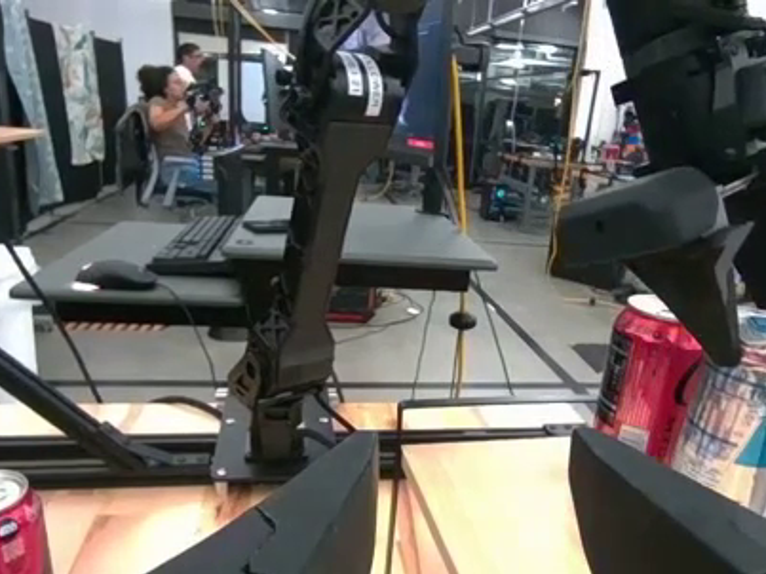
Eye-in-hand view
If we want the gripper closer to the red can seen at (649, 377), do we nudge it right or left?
right
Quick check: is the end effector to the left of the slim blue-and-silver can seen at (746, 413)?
Yes.
